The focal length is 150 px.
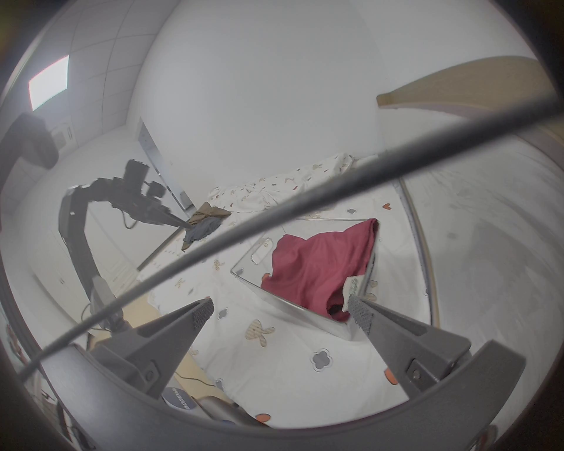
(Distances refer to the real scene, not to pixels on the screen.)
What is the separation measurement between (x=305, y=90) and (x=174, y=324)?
134.7cm

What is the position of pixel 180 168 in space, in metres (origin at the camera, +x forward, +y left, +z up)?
(2.130, 1.667, 0.949)

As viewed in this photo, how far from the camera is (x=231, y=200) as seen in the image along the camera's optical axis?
58.89 inches

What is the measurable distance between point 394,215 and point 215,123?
5.766ft

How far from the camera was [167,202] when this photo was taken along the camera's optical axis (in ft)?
9.796

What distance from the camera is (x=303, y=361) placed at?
0.253 m

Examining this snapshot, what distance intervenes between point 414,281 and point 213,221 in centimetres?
122.2

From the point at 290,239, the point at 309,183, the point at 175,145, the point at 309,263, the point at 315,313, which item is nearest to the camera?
the point at 315,313

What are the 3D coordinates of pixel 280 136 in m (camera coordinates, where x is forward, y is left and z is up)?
(1.190, 0.008, 0.768)

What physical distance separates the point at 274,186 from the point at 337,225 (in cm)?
91.1

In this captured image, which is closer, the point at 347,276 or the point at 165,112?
the point at 347,276

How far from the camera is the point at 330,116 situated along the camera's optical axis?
940 millimetres

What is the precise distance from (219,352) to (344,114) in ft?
4.681

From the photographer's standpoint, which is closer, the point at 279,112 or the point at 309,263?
the point at 309,263

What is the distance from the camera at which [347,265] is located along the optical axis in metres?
0.243

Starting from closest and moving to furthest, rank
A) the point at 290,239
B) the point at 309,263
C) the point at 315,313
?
the point at 315,313
the point at 309,263
the point at 290,239

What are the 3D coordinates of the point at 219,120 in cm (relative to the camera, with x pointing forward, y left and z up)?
(130.4, 63.3, 107.9)

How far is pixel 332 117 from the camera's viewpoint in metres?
0.943

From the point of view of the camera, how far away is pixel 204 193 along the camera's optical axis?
2208 millimetres

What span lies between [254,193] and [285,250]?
79.6 cm

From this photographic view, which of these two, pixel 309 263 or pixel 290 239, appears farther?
pixel 290 239

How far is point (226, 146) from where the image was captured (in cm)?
148.5

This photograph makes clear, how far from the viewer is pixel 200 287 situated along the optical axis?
0.611 meters
